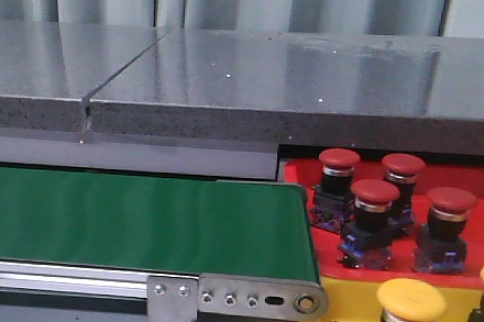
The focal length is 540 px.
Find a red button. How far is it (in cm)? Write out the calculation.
Position in the image: (372, 191)
Edges: (352, 192), (398, 192)
Size in the image = 398 - 352 = 46 px
Actual size ≈ 3.6 cm
Distance = focal length · actual size / size in the image = 540 · 3.6 / 46 = 42.3 cm
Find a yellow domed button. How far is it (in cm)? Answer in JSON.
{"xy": [409, 299], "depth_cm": 31.1}
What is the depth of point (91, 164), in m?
0.665
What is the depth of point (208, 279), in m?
0.341
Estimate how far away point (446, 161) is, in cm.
60.6
